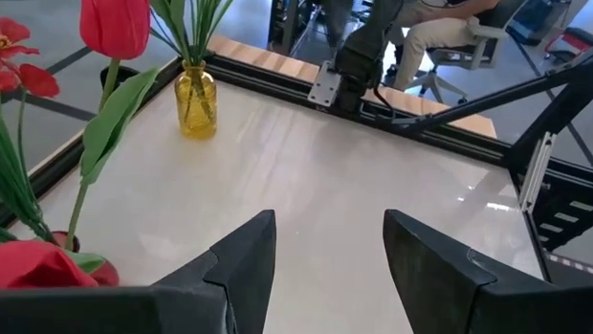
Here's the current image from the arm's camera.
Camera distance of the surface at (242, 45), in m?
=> 0.803
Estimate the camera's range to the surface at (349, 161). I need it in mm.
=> 579
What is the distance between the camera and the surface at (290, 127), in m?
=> 0.616
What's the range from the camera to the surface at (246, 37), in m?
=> 2.632
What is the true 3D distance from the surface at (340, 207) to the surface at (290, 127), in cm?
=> 20.2
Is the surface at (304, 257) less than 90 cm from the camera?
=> Yes.
